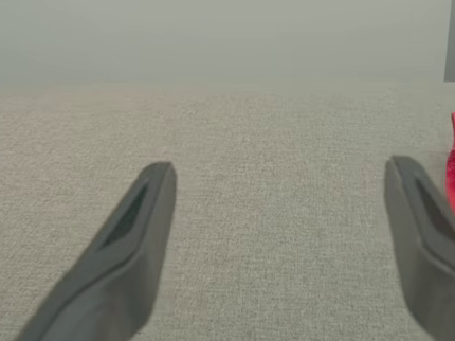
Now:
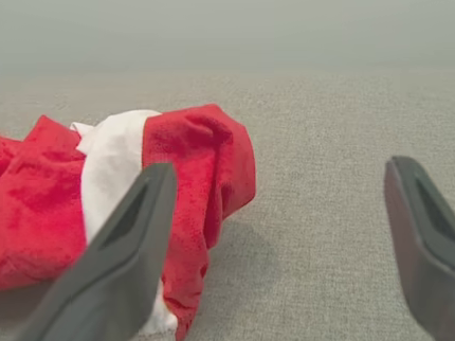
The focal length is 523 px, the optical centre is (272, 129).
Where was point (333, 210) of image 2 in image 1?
[252, 206]
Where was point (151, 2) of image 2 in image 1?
[91, 16]
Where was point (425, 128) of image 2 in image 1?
[341, 134]
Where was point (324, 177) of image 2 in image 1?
[246, 178]
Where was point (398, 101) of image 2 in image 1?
[319, 110]
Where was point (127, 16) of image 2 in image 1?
[66, 30]
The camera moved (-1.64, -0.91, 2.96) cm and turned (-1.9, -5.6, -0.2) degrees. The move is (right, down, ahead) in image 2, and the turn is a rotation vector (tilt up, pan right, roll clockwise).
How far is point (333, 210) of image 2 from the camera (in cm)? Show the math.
In image 1: (252, 206)
Lens distortion: small
With the camera's turn undone = (252, 206) rotated by (1.9, 5.6, 0.2) degrees = (303, 188)
Disparity in x = 303 - 333 = -30 px
Pixels from centre = 303 - 272 = 31 px
Depth = (focal length · move right - pixels from centre · move ahead) / disparity = (523 · (-1.64) - 31 · 2.96) / (-30) = (-857.72 - 91.76) / (-30) = -949.48 / (-30) = 31.6 cm
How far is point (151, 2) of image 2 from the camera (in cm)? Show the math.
In image 1: (91, 16)
Lens distortion: small
With the camera's turn undone = (91, 16) rotated by (1.9, 5.6, 0.2) degrees = (146, 1)
Disparity in x = 146 - 151 = -5 px, too small to triangulate
Depth ≈ 86.2 cm
